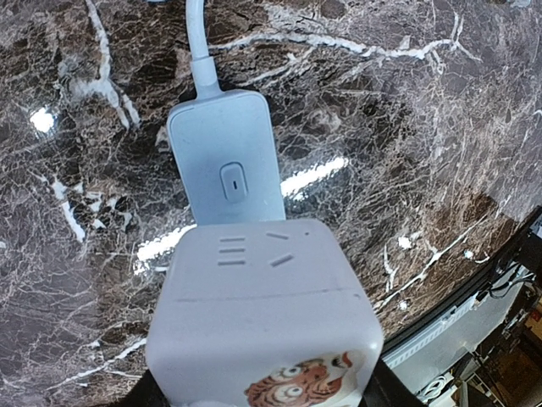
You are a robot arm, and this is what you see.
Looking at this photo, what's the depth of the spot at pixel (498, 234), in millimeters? I'd say 336 mm.
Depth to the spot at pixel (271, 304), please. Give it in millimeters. Around 63 mm.
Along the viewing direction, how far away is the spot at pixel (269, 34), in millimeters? Maybe 129 mm.
